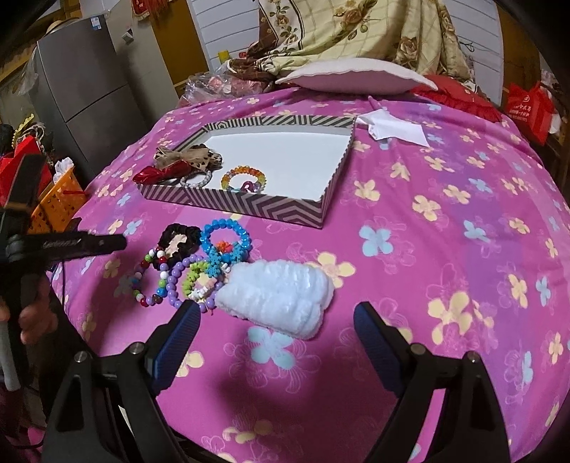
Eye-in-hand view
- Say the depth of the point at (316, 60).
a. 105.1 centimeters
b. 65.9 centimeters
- b. 65.9 centimeters
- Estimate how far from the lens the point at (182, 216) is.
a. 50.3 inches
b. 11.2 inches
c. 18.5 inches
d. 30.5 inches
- b. 11.2 inches
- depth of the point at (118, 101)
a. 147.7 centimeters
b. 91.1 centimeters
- b. 91.1 centimeters
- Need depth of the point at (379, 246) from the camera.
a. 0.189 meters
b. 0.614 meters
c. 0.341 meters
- a. 0.189 meters
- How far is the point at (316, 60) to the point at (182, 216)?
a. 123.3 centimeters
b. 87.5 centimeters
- b. 87.5 centimeters
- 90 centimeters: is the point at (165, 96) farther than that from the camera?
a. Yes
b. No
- a. Yes
